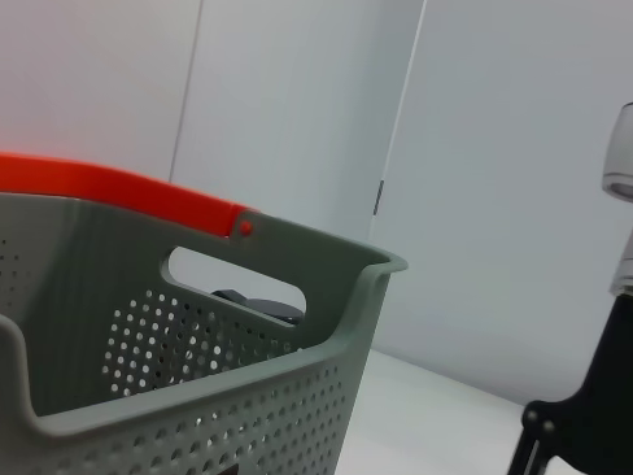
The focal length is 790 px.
Is the bin at (188, 469) located more distant from the camera compared to point (127, 117)? Format: JSON

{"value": false}

If I'm looking through this camera, how far away is point (492, 348) in centimeters? Format: JSON

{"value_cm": 91.0}

Report the depth value at point (247, 30). Report lengths in centimeters. Format: JSON

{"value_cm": 66.3}

What's the range from the camera to point (596, 57) in centimeters? Format: JSON

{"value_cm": 85.3}

Which has the larger distance to the camera, point (413, 226) or point (113, 178)? Format: JSON

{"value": "point (413, 226)"}

